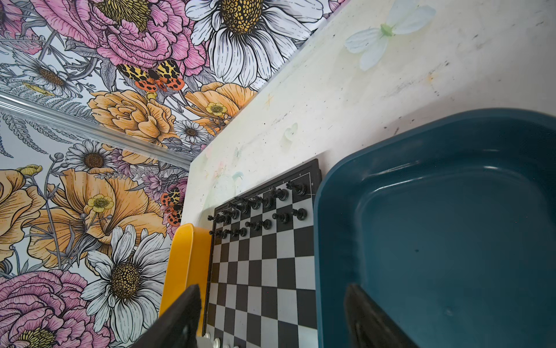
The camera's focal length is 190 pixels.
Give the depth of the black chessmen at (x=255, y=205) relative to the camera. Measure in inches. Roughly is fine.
14 inches
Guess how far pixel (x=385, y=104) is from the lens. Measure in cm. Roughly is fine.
24 centimetres
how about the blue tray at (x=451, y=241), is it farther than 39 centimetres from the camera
No
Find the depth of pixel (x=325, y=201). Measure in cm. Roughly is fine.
20 centimetres
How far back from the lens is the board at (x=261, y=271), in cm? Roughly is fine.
31 centimetres
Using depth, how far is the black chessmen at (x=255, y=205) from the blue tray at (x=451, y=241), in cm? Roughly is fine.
26 centimetres
